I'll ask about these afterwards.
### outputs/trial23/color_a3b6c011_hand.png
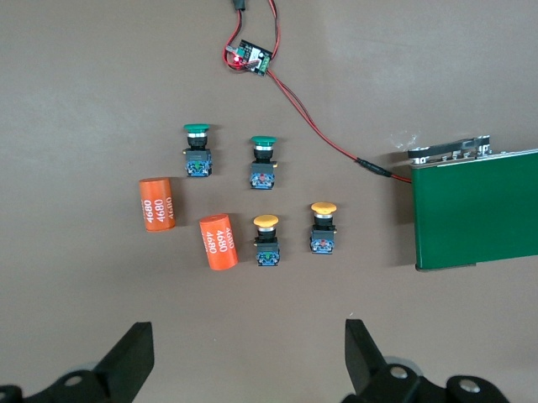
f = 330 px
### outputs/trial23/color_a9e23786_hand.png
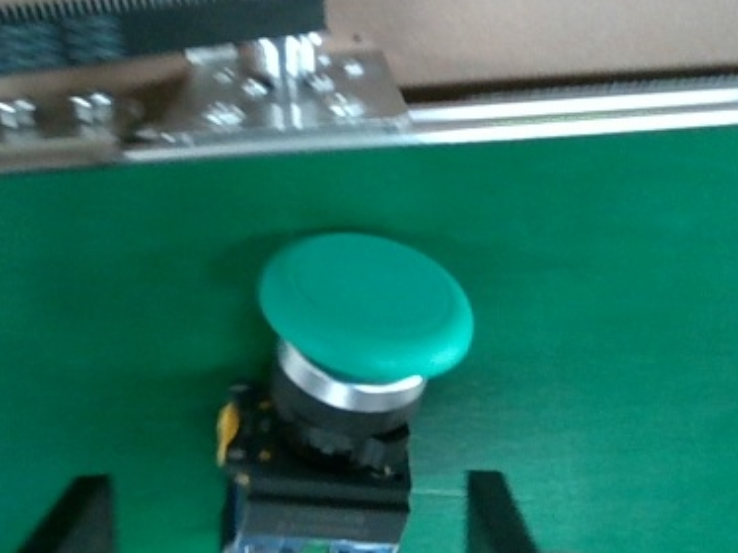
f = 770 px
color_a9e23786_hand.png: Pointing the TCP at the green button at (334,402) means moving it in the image up.
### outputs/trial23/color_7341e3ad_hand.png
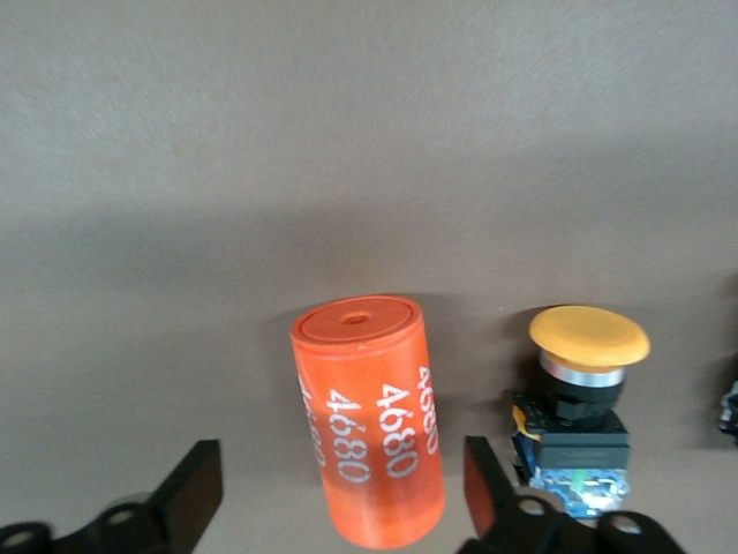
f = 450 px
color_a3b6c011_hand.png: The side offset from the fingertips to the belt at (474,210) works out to 11.4 in to the right.
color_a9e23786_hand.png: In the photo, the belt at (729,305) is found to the right of the gripper.
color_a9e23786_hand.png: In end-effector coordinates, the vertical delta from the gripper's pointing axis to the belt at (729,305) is 1.7 in up.
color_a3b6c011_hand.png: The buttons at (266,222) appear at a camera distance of 19.9 in.
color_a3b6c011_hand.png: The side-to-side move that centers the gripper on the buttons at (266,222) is 0.1 in to the right.
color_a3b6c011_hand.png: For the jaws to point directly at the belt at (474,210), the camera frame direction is up.
